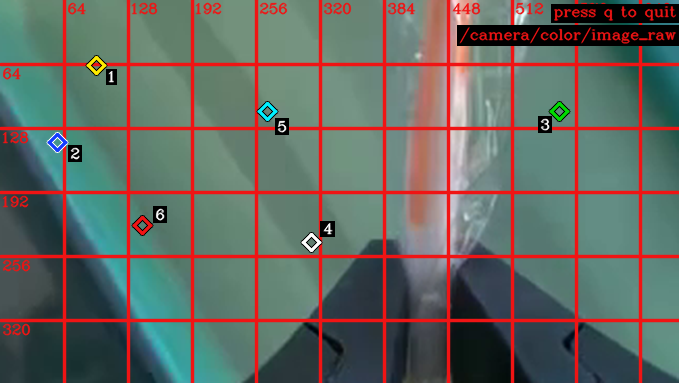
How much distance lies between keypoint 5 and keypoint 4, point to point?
42 mm.

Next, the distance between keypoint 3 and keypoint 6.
139 mm.

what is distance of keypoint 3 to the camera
225 mm.

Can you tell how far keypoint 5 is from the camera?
208 mm.

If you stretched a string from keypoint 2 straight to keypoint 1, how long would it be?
25 mm.

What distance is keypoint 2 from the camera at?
197 mm.

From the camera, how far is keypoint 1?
201 mm.

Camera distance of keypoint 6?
198 mm.

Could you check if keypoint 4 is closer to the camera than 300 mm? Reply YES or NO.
YES.

